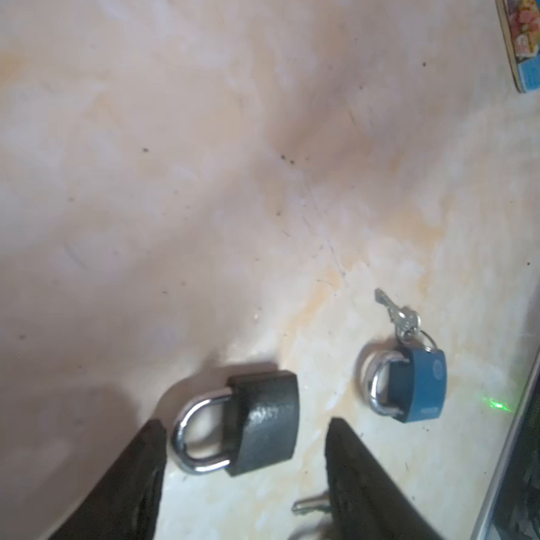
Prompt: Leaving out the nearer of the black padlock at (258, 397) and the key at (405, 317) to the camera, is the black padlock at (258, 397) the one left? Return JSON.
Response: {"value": "no"}

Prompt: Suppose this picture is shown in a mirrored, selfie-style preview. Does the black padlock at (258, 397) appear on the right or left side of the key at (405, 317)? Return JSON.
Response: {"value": "right"}

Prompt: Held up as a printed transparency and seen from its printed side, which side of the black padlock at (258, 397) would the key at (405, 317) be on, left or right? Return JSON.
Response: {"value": "right"}

